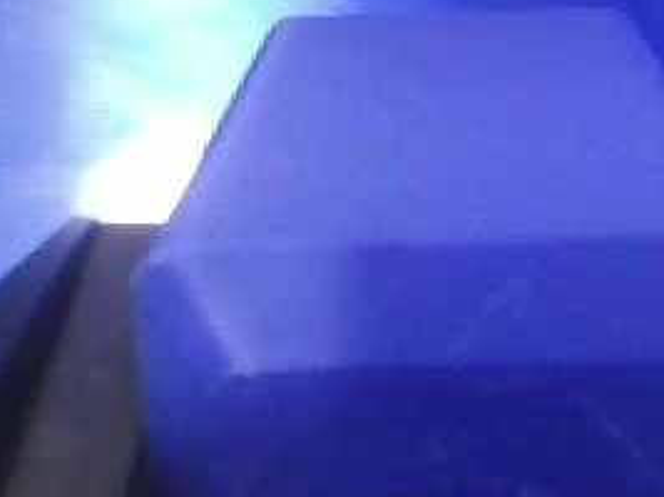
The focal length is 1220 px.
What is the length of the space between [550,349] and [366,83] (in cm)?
3.7

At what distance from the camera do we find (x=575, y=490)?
8.1 centimetres

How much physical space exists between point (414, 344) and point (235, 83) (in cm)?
17.9

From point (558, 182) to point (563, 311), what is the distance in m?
0.012

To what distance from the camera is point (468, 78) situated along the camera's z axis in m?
0.107

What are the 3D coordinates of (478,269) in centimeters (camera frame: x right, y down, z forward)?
(0.9, 0.1, 7.9)

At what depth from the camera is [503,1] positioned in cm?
25.3

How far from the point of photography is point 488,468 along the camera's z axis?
81 mm

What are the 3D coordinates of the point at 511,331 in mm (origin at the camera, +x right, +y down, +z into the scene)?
(11, 5, 78)

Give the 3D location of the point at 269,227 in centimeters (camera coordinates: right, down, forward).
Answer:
(-0.4, -0.1, 8.3)

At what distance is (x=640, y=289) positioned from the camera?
0.078 m

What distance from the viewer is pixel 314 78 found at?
0.109m

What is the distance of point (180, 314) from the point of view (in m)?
0.080

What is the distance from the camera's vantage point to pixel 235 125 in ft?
0.335

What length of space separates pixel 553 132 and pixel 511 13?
3.2 cm

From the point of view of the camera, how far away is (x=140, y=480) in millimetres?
86
